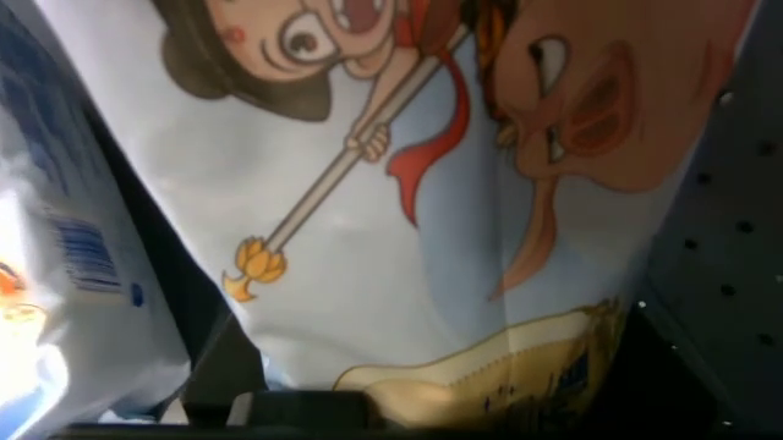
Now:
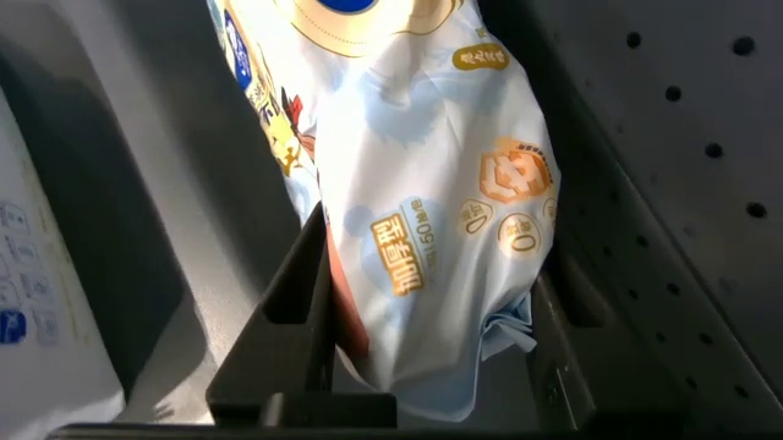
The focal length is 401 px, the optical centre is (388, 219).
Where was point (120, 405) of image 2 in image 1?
[188, 371]
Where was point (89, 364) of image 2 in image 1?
[171, 334]
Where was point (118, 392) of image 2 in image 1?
[187, 361]
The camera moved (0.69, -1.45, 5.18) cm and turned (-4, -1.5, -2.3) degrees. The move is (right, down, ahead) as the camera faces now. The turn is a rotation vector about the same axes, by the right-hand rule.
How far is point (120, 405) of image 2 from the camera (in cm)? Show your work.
In image 1: (188, 371)
Lens distortion: small
Without the rotation = (188, 371) rotated by (4, 1.5, 2.3) degrees = (200, 331)
Shift in x = 200 − 120 = 80 px
Pixels from centre = 200 − 388 = -188 px
Depth = (focal length × move right − pixels from centre × move ahead) / shift = (401 × 0.69 − (-188) × 5.18) / 80 = (276.69 − (-973.84)) / 80 = 1250.53 / 80 = 15.6 cm
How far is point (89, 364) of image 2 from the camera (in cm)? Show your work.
In image 1: (171, 334)
Lens distortion: small
Without the rotation = (171, 334) rotated by (4, 1.5, 2.3) degrees = (184, 295)
Shift in x = 184 − 89 = 95 px
Pixels from centre = 184 − 388 = -204 px
Depth = (focal length × move right − pixels from centre × move ahead) / shift = (401 × 0.69 − (-204) × 5.18) / 95 = (276.69 − (-1056.72)) / 95 = 1333.41 / 95 = 14.0 cm
